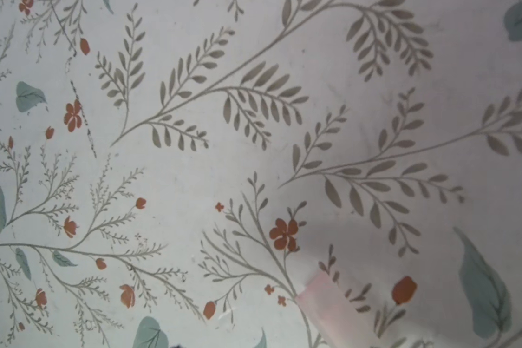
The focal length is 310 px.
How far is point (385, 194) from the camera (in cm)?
11.1
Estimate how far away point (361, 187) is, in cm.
11.4
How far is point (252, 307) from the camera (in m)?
0.13
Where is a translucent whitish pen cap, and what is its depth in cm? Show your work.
Location: (323, 304)
Endpoints: (324, 338), (357, 313)
Span in the image = sqrt((357 - 324)^2 + (338 - 313)^2) = 41 px
Physical span: about 1.6 cm
Distance from the camera = focal length * physical span / span in the image = 310 * 1.6 / 41 = 12.1 cm
